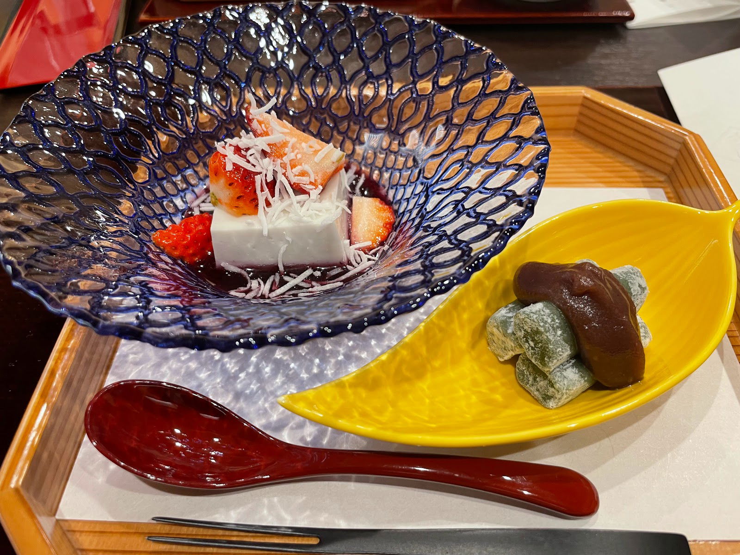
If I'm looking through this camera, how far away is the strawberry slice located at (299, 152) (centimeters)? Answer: 25.0 centimeters
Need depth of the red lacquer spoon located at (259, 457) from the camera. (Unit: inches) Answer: 8.7 inches
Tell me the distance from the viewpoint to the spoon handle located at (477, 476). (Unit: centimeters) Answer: 21.3 centimeters
